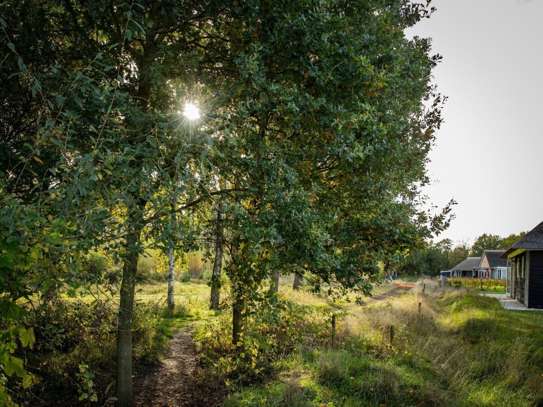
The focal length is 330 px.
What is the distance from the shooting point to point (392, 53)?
19.5ft

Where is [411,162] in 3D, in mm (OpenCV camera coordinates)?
(3238, -950, 7699)

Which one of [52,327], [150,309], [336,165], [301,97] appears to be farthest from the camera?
[150,309]

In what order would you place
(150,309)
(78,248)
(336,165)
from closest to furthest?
(78,248), (336,165), (150,309)

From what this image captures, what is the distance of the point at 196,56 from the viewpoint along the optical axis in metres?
5.74

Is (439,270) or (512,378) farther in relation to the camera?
(439,270)

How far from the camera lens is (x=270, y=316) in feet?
17.4

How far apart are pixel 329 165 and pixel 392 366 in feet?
16.1

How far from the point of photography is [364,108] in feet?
17.6

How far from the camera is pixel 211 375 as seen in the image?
7.62 m

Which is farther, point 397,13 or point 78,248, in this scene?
point 397,13

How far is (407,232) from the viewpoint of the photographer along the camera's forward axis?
5766 millimetres

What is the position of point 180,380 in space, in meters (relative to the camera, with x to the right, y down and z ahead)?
(-2.13, 4.12, 7.75)

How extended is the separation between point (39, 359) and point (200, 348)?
378cm

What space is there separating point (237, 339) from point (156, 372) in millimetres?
2070

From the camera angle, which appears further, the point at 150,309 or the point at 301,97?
the point at 150,309

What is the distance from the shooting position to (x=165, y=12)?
17.0ft

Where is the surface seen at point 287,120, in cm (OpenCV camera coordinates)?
(26, -136, 545)

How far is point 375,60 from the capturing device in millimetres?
6234

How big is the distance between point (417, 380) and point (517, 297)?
19.5 metres

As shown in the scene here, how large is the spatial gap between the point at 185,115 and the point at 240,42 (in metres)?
2.38

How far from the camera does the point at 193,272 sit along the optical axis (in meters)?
33.8

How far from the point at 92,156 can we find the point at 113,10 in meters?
4.41
